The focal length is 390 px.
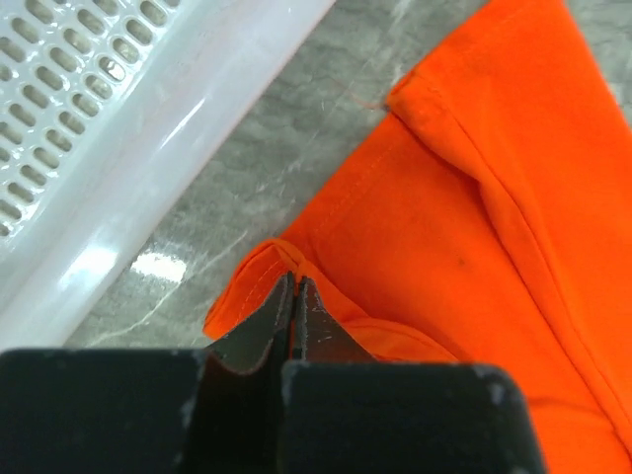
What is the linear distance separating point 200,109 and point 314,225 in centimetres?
7.6

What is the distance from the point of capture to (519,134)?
19.7 cm

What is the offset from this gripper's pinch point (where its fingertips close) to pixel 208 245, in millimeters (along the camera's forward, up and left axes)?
(43, 15, 47)

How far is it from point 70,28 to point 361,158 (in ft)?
0.44

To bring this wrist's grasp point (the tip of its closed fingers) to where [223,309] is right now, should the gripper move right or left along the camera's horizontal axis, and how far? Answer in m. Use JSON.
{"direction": "left", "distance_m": 0.040}

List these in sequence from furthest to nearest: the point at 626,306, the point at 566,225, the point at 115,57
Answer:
the point at 626,306, the point at 566,225, the point at 115,57

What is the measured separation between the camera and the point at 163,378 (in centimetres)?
3.2

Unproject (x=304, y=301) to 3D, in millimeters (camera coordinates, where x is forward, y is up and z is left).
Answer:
(114, -18, 3)

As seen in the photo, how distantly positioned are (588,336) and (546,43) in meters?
0.17

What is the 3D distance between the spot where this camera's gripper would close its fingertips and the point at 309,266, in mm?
50

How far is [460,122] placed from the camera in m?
0.18

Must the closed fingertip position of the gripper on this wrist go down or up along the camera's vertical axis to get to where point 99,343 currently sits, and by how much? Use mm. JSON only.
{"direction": "down", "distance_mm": 35}

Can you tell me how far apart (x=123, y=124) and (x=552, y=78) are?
8.15 inches

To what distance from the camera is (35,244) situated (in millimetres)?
175

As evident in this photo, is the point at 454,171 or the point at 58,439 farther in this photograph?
the point at 454,171

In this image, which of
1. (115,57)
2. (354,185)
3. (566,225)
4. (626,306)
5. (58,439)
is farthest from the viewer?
(626,306)

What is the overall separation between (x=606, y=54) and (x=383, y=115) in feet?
0.42

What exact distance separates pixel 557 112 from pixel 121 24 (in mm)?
210

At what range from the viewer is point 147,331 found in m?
0.20

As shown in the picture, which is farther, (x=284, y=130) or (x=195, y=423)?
(x=284, y=130)

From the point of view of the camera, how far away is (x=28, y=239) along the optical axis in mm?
173

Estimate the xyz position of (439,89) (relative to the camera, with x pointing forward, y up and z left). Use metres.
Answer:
(0.177, 0.069, -0.058)

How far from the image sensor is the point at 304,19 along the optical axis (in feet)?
0.55

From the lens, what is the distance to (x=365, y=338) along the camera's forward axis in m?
0.20

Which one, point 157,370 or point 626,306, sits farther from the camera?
point 626,306

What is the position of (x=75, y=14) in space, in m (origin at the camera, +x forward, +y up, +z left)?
(0.153, 0.090, 0.096)

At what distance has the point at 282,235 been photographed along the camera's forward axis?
0.20m
